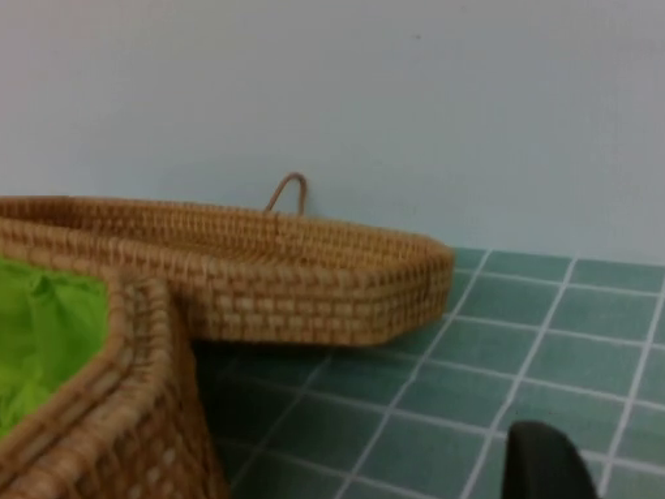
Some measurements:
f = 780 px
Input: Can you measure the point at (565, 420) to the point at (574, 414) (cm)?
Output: 0.4
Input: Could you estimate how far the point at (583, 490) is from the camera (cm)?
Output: 9.3
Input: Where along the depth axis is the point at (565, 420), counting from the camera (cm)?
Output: 30.5
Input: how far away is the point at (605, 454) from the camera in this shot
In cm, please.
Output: 28.7
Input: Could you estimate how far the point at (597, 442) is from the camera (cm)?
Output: 29.1
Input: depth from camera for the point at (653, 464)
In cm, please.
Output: 27.9
